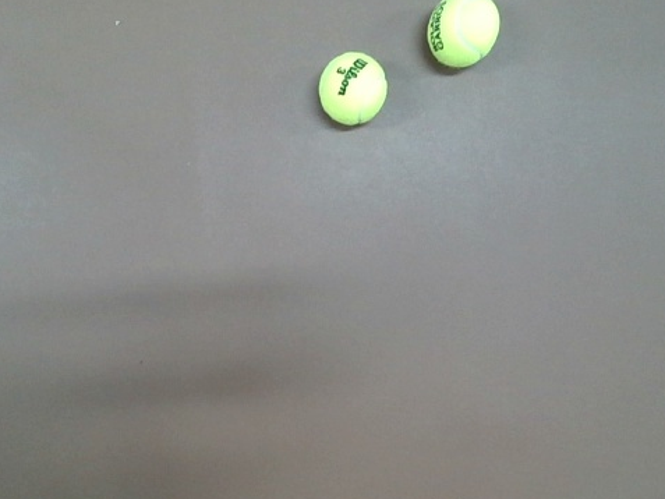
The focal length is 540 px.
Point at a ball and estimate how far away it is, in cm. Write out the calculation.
Pixel: (352, 81)
Endpoints: (352, 52), (352, 124)
Size in pixels = 124 - 52 = 72 px
Actual size ≈ 6.7 cm
Depth = focal length · actual size / size in pixels = 540 · 6.7 / 72 = 50.2 cm
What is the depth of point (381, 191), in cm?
59.6
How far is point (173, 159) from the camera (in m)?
0.593
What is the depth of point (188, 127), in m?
0.585
